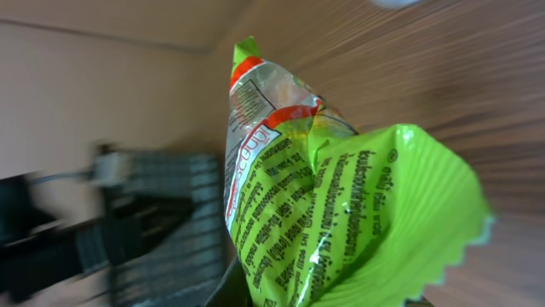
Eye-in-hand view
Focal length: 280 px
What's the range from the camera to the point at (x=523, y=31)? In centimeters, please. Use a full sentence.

The point at (x=523, y=31) appears at a camera distance of 17 cm.

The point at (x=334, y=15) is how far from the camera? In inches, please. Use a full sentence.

Along the camera's viewing axis, the point at (x=334, y=15) is 12 in out.

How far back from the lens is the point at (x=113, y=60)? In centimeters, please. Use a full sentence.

In this image, the depth of the point at (x=113, y=60) is roughly 80 cm.

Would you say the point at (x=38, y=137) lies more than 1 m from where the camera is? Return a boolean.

false

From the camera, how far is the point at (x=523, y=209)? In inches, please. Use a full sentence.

The z-distance from the camera to the point at (x=523, y=209) is 7 in.

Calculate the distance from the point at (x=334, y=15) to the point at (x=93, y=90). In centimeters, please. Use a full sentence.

The point at (x=334, y=15) and the point at (x=93, y=90) sit about 74 cm from each other.

